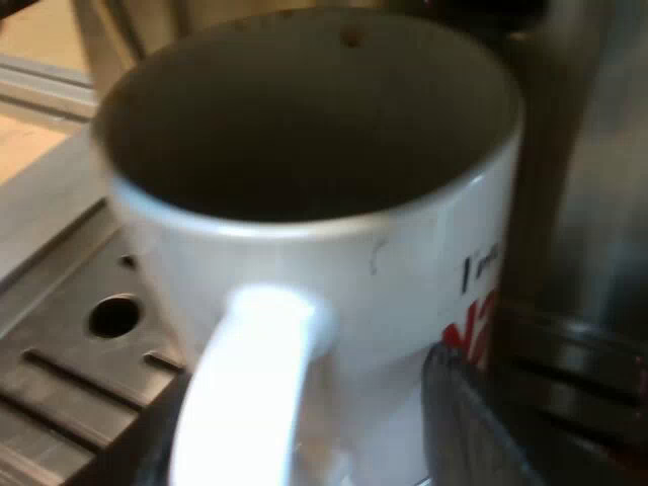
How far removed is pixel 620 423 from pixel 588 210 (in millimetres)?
60

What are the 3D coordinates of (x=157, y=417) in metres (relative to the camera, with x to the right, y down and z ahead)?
(-0.025, 0.024, 0.090)

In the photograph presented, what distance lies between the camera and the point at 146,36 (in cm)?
19.7

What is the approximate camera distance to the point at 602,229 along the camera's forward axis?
0.550 feet

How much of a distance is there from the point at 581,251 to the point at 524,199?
23 millimetres

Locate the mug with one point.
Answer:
(304, 233)

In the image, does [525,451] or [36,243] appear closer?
[525,451]

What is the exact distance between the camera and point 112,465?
2.94 inches

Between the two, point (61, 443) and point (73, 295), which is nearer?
point (61, 443)

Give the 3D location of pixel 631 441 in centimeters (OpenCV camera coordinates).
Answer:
(8.0, 5.1, 16.8)

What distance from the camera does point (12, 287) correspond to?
0.778 feet

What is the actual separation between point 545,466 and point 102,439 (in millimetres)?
145

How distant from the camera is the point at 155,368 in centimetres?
19.9

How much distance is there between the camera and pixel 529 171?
0.540ft

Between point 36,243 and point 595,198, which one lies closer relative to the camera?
point 595,198

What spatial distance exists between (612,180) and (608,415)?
66 millimetres

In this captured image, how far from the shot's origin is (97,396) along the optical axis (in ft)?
0.64

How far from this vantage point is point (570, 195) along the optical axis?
6.49 inches
